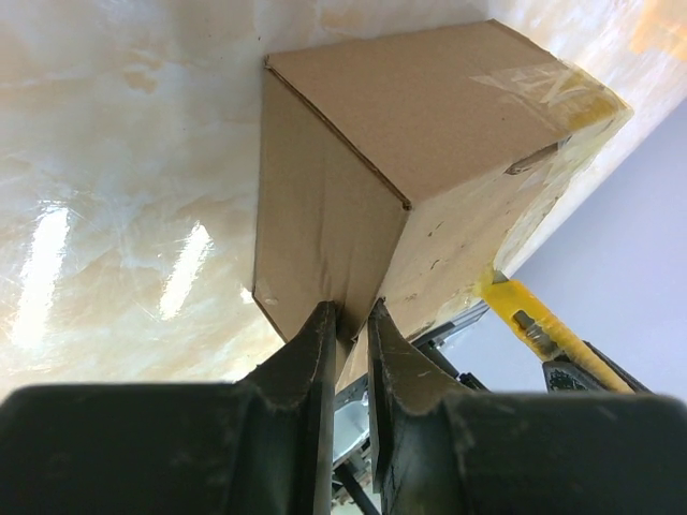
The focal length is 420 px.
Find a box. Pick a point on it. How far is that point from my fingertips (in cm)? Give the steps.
Where the fingertips would meet: pixel (351, 312), depth ≈ 14.9 cm
Box: pixel (421, 150), depth ≈ 9.8 cm
Ahead = object depth - fingertip depth = 9.8 - 14.9 = -5.1 cm
Right of the fingertips ≈ 1.6 cm
Down from the fingertips ≈ -4.4 cm
Total distance = sqrt(ahead^2 + right^2 + down^2) = sqrt((-5.1)^2 + 1.6^2 + (-4.4)^2) = 6.9 cm
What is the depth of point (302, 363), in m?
0.090
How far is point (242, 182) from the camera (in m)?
0.138
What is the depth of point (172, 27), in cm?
8.9
